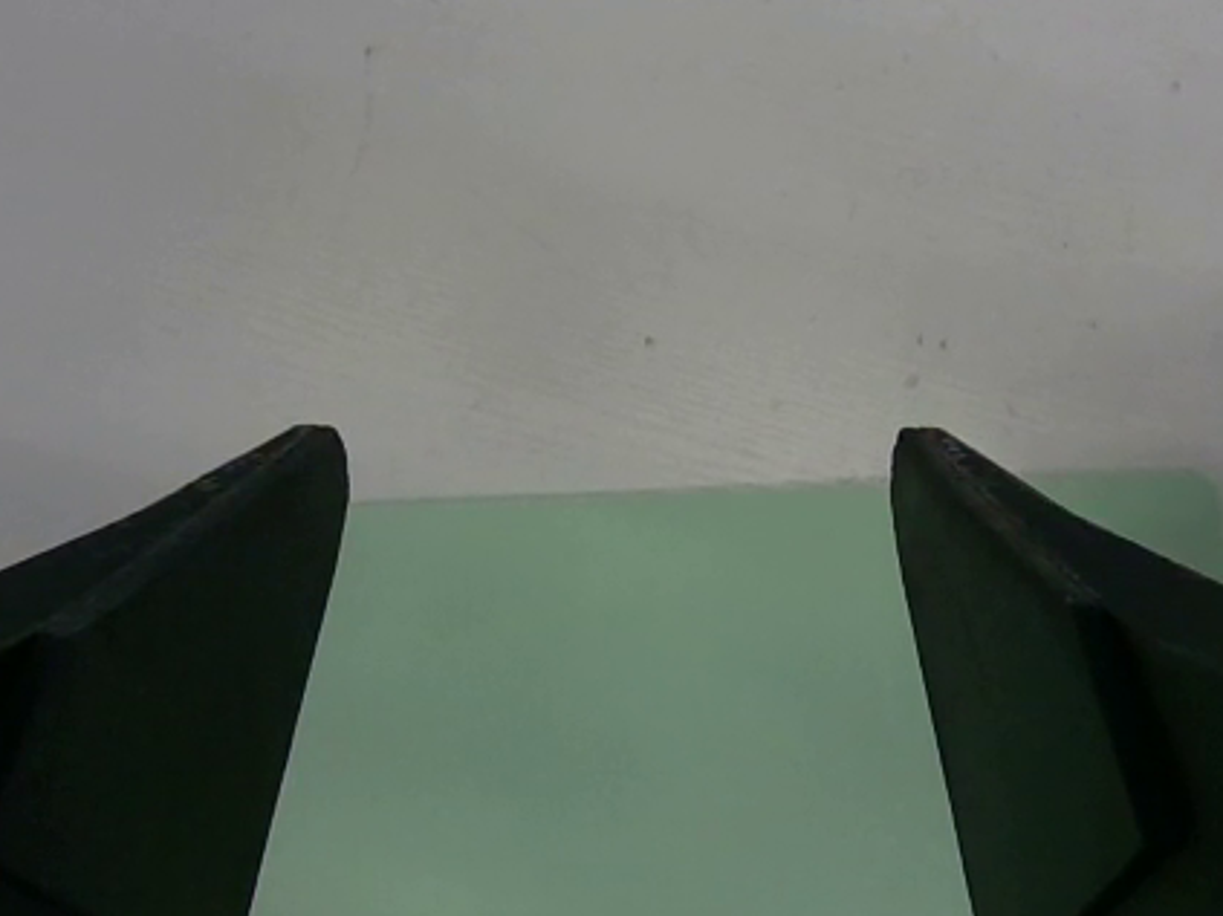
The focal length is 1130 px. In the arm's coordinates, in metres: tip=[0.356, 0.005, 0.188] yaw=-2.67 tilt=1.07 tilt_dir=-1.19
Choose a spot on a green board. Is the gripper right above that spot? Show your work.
Green board: at (614, 758)
Where the gripper would land: (545, 493)
Gap right in the image ≈ 0.021 m
Gap up in the image ≈ -0.077 m
Image right, in the arm's axes = (cos(yaw), sin(yaw)) = (cos(-2.67), sin(-2.67)) = (-0.891, -0.454)
Image up, in the arm's axes = (-sin(yaw), cos(yaw)) = (0.454, -0.891)
Move = gap right × image right + gap up × image up = 0.021 × (-0.891, -0.454) + (-0.077) × (0.454, -0.891) = (-0.054, 0.059) m
Target = tip + move = (0.356, 0.005) + (-0.054, 0.059) = (0.302, 0.064) m
Distance to move = √((-0.054)² + 0.059²) = 0.080 m
Lined up (within 0.02 m)? 0.080 ≥ 0.02, so no
